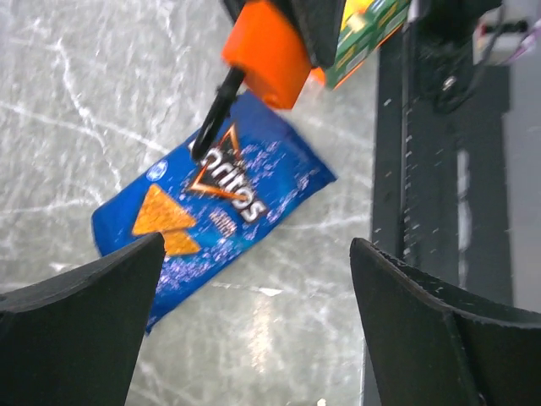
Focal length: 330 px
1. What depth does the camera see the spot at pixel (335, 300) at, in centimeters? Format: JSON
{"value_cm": 39.4}
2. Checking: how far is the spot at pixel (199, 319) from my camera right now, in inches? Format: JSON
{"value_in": 16.3}
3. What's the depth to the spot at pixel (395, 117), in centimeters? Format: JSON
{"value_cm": 43.1}
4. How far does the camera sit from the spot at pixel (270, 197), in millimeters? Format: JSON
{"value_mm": 400}
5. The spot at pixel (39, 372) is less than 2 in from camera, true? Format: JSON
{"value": false}
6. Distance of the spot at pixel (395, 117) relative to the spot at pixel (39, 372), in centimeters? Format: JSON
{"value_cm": 44.5}
